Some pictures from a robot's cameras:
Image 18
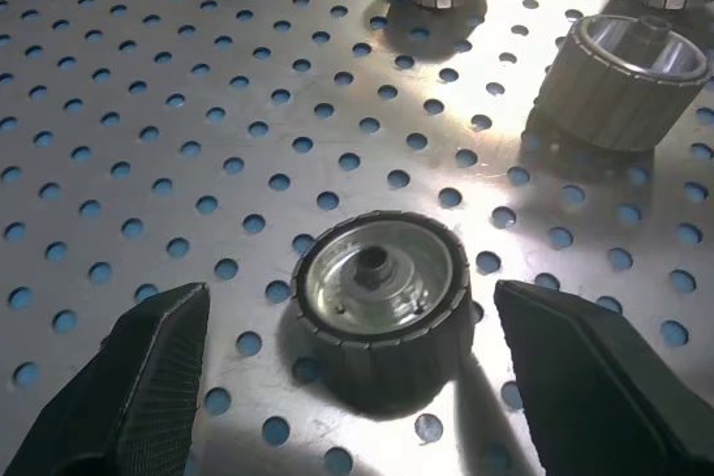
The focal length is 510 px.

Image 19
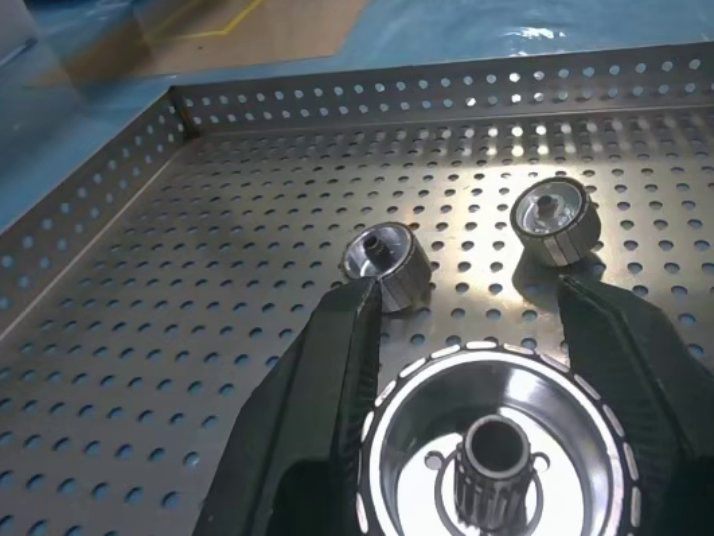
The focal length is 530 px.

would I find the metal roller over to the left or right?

Right.

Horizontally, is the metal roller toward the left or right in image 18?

Right.

